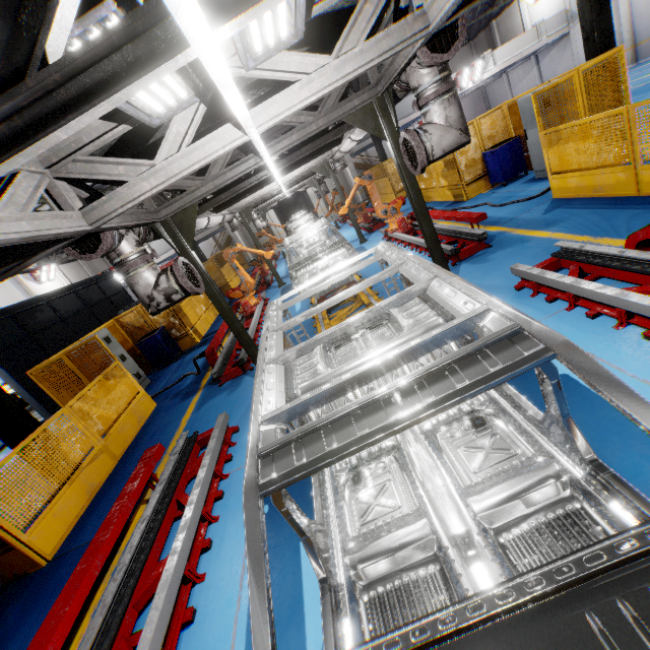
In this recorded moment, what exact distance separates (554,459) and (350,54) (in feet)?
12.6

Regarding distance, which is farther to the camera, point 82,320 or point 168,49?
point 82,320

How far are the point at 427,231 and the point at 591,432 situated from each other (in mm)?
3971

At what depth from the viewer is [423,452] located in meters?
2.68

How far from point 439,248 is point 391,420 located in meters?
5.21

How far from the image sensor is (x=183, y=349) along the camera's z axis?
1223 centimetres

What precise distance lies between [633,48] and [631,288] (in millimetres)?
29016

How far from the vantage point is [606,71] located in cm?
698

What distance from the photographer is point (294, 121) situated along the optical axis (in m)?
5.02

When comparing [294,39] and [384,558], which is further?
[294,39]

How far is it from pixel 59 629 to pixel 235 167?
224 inches

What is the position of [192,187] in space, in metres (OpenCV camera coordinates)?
(-2.11, -2.19, 5.17)

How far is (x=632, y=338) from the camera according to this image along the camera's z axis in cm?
324

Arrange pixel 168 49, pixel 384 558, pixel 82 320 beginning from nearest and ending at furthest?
pixel 168 49 < pixel 384 558 < pixel 82 320

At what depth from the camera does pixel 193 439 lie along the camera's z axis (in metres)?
5.17

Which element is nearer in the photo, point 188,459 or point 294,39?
point 294,39

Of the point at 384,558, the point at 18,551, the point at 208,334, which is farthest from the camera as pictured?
the point at 208,334

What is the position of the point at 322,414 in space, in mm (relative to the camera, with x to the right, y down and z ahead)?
(-26, 907, 3279)

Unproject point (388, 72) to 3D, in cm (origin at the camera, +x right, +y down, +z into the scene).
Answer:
(86, -341, 439)

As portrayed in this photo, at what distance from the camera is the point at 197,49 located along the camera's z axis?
1439mm

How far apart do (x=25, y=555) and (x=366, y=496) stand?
5.24m

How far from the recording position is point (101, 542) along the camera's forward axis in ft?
11.4

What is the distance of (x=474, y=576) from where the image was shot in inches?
71.7
